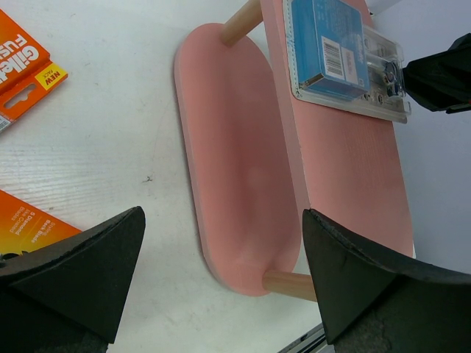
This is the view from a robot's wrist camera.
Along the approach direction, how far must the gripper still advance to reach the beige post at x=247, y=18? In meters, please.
The beige post at x=247, y=18: 0.318 meters.
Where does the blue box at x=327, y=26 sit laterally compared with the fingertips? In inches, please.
Close to 3.3 inches right.
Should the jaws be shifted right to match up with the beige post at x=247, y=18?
yep
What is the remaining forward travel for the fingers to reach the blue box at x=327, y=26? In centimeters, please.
I'd say 17.7 centimeters.
